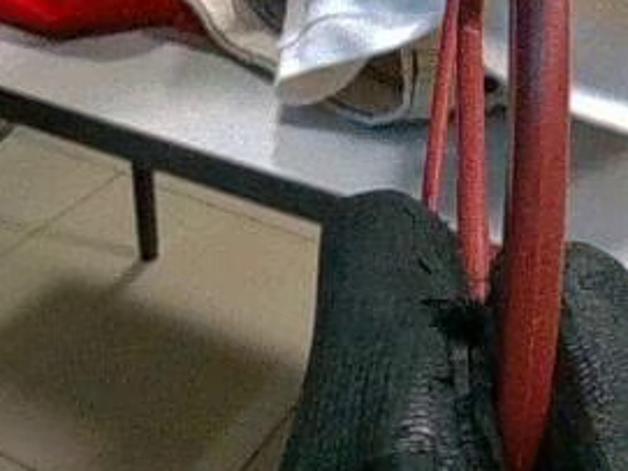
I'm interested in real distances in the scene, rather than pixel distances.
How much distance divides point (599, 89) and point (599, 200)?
44 mm

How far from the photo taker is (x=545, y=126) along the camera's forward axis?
66mm

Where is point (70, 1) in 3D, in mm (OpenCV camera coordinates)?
(-104, -101, 410)

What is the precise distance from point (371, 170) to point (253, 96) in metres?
0.069

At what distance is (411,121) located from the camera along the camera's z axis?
0.345 m

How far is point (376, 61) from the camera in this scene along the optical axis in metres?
0.338

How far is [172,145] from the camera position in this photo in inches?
13.26

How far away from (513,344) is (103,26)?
1.231 ft

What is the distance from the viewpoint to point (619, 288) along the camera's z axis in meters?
0.077

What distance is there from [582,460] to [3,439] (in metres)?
1.149

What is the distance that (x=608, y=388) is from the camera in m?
0.063

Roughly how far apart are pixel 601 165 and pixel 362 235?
0.858 feet

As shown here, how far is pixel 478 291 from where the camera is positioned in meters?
0.085

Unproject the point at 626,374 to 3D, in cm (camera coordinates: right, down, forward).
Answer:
(2.2, 1.0, 6.5)

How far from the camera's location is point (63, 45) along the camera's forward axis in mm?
402

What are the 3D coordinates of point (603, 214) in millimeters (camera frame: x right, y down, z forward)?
(96, -6, 299)

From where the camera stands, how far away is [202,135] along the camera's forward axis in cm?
34.0
